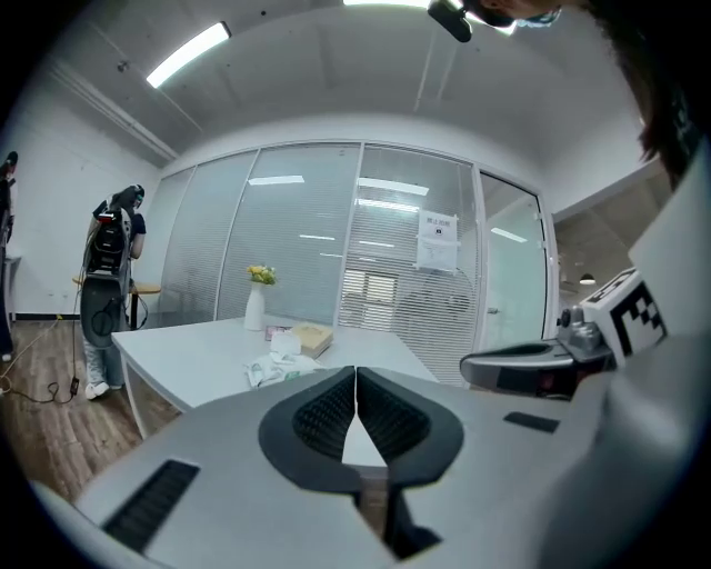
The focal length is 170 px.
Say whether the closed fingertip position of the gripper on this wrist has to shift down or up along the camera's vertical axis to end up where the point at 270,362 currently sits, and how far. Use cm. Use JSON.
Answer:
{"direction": "down", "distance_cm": 12.6}

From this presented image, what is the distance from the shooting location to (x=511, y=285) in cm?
142.9

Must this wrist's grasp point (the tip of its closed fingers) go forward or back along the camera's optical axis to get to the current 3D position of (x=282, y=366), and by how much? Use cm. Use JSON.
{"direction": "forward", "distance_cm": 22.6}

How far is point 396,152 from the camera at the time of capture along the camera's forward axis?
1317 mm

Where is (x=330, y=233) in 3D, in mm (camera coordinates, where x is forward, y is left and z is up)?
(1266, 191, 394)

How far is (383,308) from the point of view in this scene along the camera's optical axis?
1195mm

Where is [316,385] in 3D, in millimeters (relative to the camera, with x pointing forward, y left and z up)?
(82, 21, -54)

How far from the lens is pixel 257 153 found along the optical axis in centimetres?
139.6

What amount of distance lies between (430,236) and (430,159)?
820 millimetres

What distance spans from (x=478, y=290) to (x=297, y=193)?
1.726 metres

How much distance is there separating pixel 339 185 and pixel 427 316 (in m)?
1.280

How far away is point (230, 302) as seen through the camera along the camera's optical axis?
1259 mm

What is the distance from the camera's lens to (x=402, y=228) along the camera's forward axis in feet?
4.079

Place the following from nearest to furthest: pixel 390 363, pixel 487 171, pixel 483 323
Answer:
pixel 390 363, pixel 483 323, pixel 487 171

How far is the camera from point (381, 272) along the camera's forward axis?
1219 millimetres

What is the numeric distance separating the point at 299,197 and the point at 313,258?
1.906 ft

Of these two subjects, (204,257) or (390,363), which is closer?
(390,363)

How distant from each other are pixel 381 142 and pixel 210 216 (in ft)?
6.147

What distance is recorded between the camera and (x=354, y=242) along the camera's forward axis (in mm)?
1249

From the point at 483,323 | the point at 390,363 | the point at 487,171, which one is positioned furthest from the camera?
the point at 487,171

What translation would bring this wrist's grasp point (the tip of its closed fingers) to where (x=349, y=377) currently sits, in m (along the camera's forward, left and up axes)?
(-0.012, 0.012, -0.005)

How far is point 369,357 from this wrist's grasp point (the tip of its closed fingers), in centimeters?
57.2

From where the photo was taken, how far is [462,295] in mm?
1179

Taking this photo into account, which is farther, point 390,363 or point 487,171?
point 487,171

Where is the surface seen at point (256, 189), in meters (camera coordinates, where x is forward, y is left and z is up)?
(1.355, 0.953, 0.918)

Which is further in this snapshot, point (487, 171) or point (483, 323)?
point (487, 171)

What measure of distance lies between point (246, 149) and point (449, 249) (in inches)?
93.43
